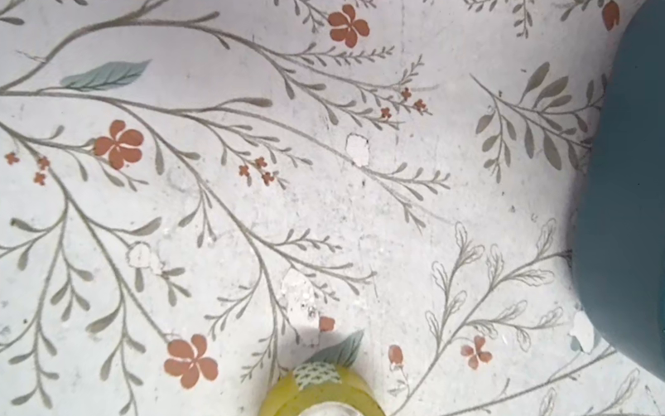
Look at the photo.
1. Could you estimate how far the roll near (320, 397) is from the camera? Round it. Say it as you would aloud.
Twenty centimetres
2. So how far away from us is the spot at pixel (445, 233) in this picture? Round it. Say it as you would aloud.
Twenty-two centimetres
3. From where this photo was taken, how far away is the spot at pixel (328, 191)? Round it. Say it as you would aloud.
Twenty-one centimetres
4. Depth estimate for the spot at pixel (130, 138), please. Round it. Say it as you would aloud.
Nineteen centimetres
